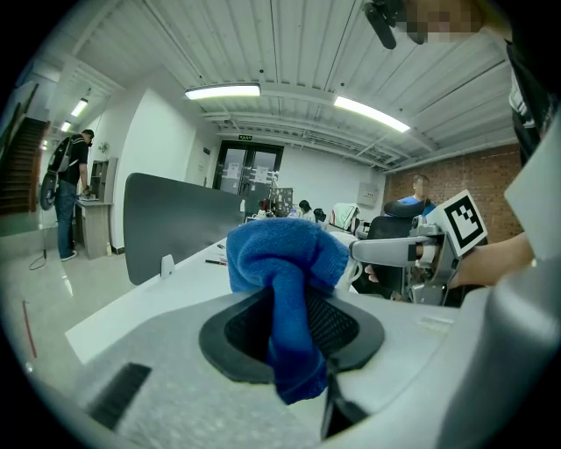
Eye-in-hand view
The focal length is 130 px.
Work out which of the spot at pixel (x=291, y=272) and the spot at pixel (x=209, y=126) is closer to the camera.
The spot at pixel (x=291, y=272).
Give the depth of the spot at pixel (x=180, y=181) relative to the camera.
Approximately 0.29 m.
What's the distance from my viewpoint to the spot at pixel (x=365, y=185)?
Approximately 3.54 m.
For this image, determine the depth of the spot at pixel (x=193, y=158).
Approximately 2.50 m.
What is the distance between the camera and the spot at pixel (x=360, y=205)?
Approximately 3.60 m.
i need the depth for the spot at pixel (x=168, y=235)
Approximately 0.28 m.
